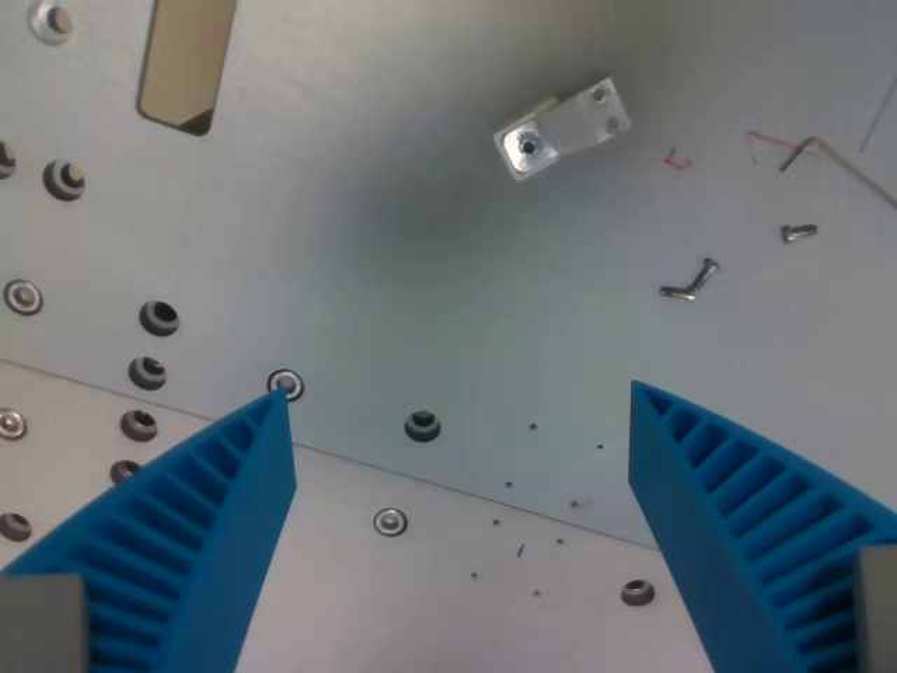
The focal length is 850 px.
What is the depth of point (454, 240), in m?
0.380
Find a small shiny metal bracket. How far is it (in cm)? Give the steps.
Position in the image: (555, 129)
Edge pixels: (500, 155), (621, 99)
Apparent size = √((621 - 500)² + (155 - 99)²) = 133 px
Actual size ≈ 5.1 cm
Distance from the camera = focal length · actual size / apparent size = 850 · 5.1 / 133 = 32.6 cm
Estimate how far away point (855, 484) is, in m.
0.434
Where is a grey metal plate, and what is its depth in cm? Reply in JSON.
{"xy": [346, 237], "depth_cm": 38.0}
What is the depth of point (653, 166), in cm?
36.7
